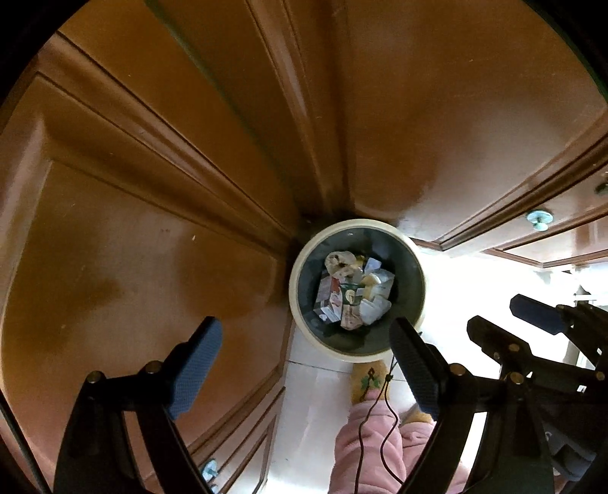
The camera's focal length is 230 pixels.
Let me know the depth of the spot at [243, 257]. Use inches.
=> 10.4
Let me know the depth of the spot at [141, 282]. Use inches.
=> 4.7
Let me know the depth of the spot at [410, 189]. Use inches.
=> 9.9
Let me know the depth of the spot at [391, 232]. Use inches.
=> 14.6
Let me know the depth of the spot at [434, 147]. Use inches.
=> 6.3
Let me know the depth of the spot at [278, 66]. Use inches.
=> 4.5
